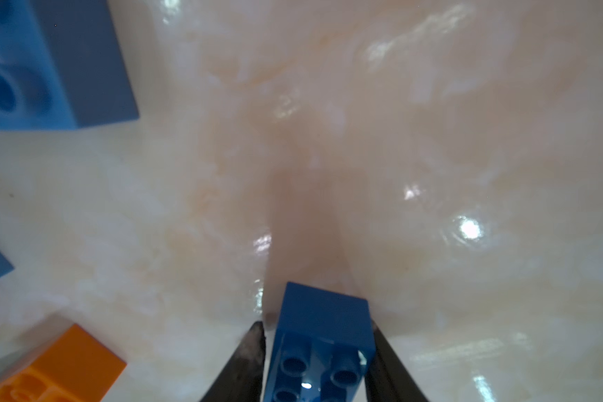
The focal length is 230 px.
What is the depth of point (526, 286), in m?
0.083
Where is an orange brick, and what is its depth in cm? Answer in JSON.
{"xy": [56, 385], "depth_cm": 9.6}
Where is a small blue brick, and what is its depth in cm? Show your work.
Pixel: (323, 350)
Opposite edges: (273, 348), (366, 369)
Span in the image = √((366 - 273)² + (369 - 348)²) = 95 px
Physical span ≈ 3.1 cm
Depth = focal length × physical span / span in the image = 230 × 3.1 / 95 = 7.5 cm
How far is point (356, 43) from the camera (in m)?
0.060
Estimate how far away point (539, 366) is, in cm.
9.8
